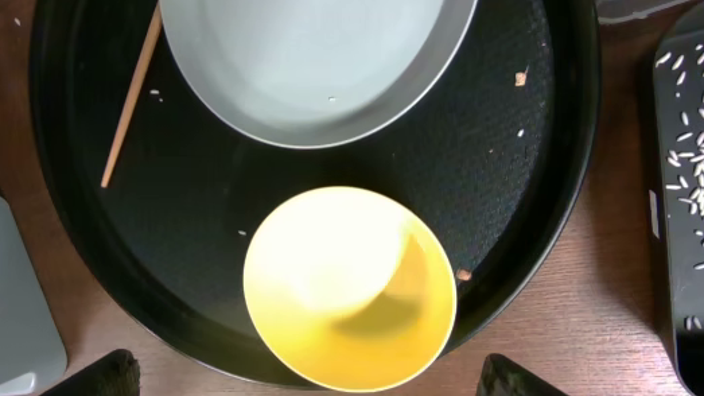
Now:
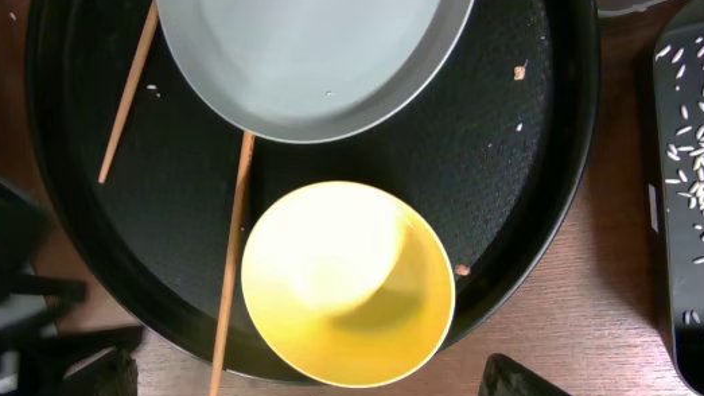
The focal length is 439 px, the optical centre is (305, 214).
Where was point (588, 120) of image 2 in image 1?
[589, 126]
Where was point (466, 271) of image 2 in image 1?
[467, 276]
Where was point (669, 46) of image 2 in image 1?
[669, 53]
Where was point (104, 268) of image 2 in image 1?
[106, 272]
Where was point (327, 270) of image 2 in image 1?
[329, 274]
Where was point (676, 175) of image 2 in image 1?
[677, 181]
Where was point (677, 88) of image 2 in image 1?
[678, 94]
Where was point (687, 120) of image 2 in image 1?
[687, 126]
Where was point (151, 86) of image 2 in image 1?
[154, 91]
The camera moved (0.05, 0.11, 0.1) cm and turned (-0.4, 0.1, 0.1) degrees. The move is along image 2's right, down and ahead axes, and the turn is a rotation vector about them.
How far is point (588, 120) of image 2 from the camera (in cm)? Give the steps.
Match in image 1: (589, 126)
Lens distortion: small
With the camera's turn undone = (589, 126) rotated by (0.4, -0.1, -0.1) degrees = (588, 122)
Parallax in y = 122 - 120 = 2 px, too small to triangulate
Estimated depth ≈ 21.3 cm
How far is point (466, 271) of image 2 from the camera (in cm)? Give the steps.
Match in image 1: (467, 276)
Lens distortion: small
With the camera's turn undone = (467, 276) rotated by (0.4, -0.1, -0.1) degrees = (466, 273)
Parallax in y = 273 - 271 = 2 px, too small to triangulate
Estimated depth ≈ 26.4 cm
